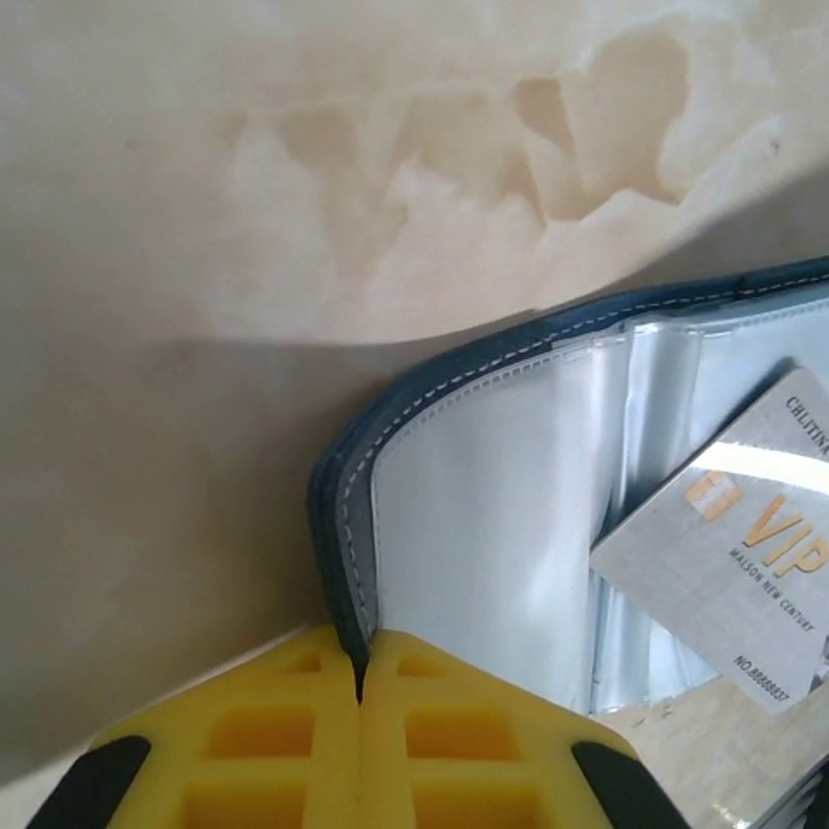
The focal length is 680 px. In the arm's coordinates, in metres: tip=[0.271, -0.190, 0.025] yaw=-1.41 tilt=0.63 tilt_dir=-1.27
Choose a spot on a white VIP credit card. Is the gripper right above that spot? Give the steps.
White VIP credit card: pixel (760, 562)
Spot straight below the gripper: (310, 619)
Gap right in the image ≈ 0.096 m
Gap up in the image ≈ -0.014 m (as if seen from straight overhead; perspective puts the point's pixel above the landing spot)
Image right, in the arm's axes = (cos(yaw), sin(yaw)) = (cos(-1.41), sin(-1.41)) = (0.160, -0.987)
Image up, in the arm's axes = (-sin(yaw), cos(yaw)) = (0.987, 0.160)
Move = gap right * image right + gap up * image up = 0.096 * (0.160, -0.987) + (-0.014) * (0.987, 0.160) = (0.002, -0.097) m
Goal = tip + move = (0.271, -0.190) + (0.002, -0.097) = (0.273, -0.287) m
Length of the move = sqrt(0.002^2 + (-0.097)^2) = 0.097 m
Lined up (within 0.02 m)? 0.097 >= 0.02, so no
